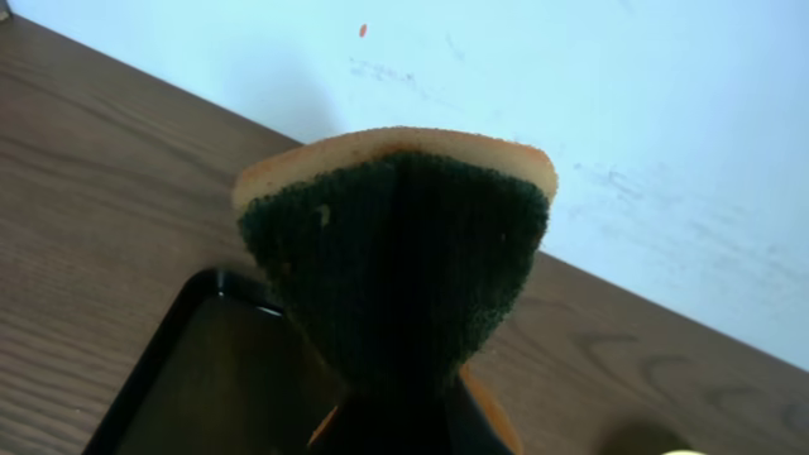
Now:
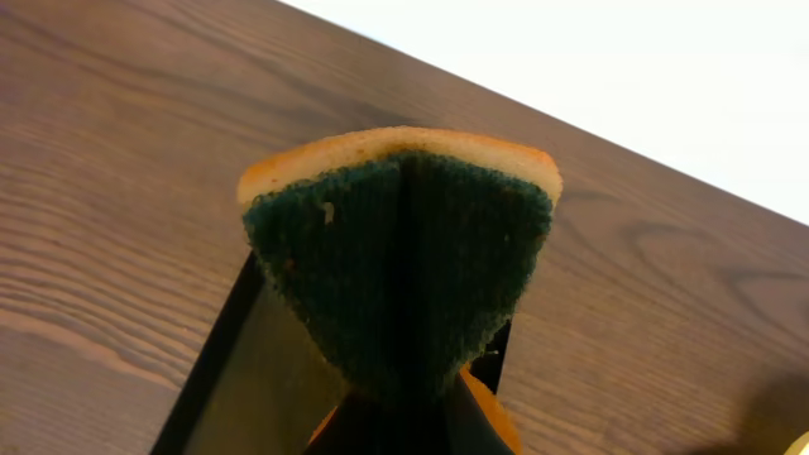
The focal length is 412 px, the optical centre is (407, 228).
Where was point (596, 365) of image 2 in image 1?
hidden
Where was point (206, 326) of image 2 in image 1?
[105, 404]
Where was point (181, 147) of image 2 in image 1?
[92, 229]
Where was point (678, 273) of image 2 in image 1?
[543, 339]
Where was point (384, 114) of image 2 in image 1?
hidden
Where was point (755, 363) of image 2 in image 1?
[604, 414]
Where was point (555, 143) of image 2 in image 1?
hidden
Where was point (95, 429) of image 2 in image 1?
out of view
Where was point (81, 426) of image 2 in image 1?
out of view
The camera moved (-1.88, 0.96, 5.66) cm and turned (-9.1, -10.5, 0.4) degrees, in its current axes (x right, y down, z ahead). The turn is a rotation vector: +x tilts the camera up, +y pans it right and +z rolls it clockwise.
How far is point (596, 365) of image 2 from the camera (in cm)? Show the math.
Match in image 1: hidden, so can't triangulate
Depth: about 33.9 cm
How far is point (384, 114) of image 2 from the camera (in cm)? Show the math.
Match in image 1: hidden, so can't triangulate
Depth: about 38.6 cm
